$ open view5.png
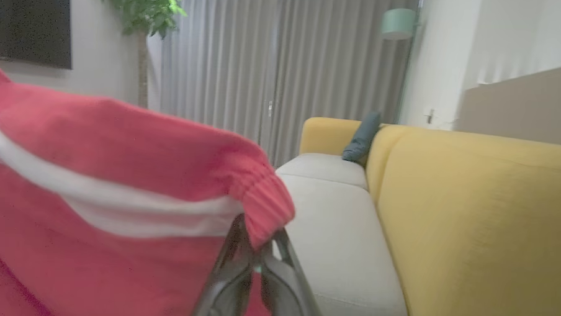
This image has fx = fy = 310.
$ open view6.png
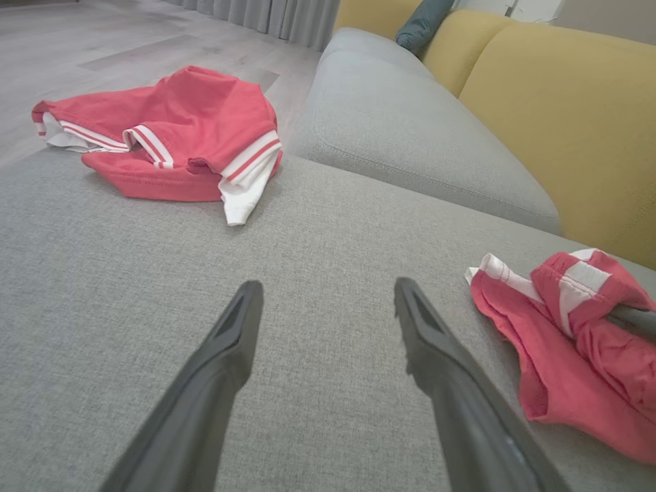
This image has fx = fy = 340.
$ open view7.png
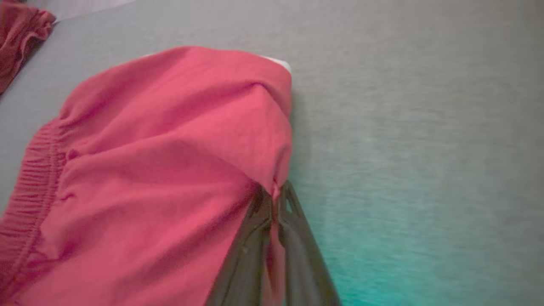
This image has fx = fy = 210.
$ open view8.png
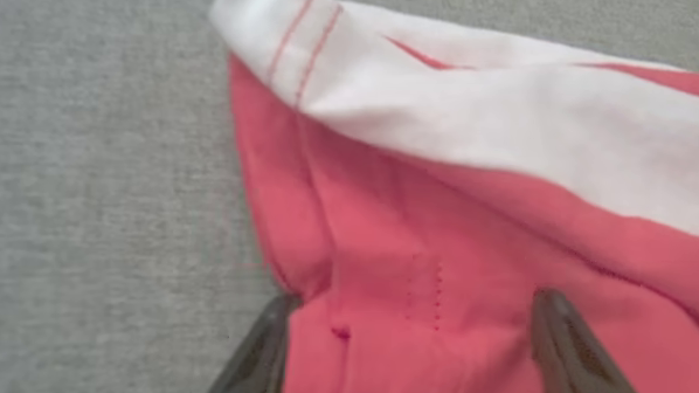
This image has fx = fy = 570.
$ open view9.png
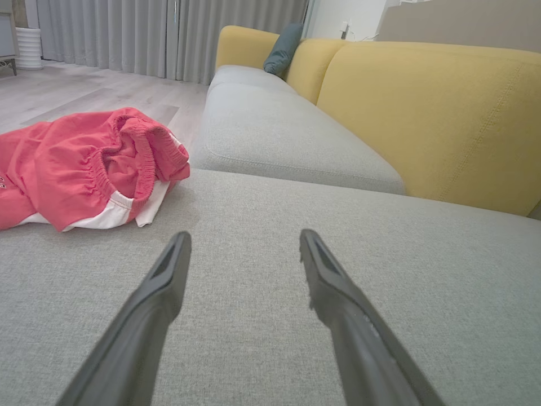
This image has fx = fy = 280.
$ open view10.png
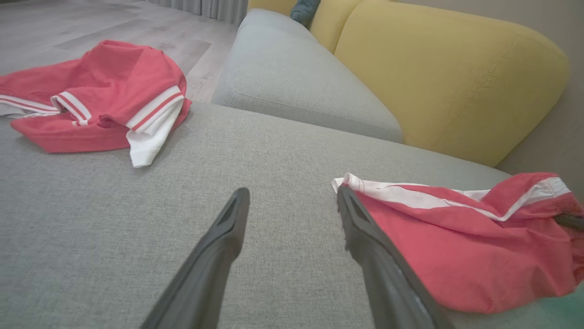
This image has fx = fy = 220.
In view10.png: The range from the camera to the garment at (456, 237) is 0.23m.
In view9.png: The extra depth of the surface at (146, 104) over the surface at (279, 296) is 1.90m.
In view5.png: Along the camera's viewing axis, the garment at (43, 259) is 0.12m out.
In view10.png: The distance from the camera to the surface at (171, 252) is 0.16m.
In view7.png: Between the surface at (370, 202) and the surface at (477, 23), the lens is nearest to the surface at (370, 202).
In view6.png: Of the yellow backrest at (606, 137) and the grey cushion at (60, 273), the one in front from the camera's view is the grey cushion.
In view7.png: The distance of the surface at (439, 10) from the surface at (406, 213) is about 0.15m.
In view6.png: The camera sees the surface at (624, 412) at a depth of 0.19m.
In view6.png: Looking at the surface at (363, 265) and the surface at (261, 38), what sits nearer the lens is the surface at (363, 265).
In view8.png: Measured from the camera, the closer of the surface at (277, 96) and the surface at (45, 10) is the surface at (277, 96).
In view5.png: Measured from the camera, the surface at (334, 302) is 0.60m away.
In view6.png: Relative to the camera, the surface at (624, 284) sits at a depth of 0.20m.
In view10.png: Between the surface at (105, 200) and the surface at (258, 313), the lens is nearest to the surface at (258, 313).
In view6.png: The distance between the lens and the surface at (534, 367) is 0.20m.
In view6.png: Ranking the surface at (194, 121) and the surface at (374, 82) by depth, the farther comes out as the surface at (374, 82).
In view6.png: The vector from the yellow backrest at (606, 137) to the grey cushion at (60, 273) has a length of 0.91m.
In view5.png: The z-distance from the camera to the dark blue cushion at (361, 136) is 2.46m.
